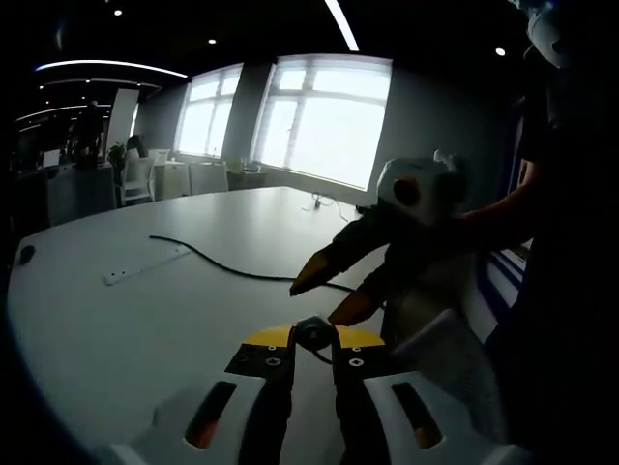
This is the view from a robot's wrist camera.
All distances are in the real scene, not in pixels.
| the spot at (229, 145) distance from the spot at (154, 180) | 4.8 ft |
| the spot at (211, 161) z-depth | 10.4 ft |
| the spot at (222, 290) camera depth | 1.4 ft |
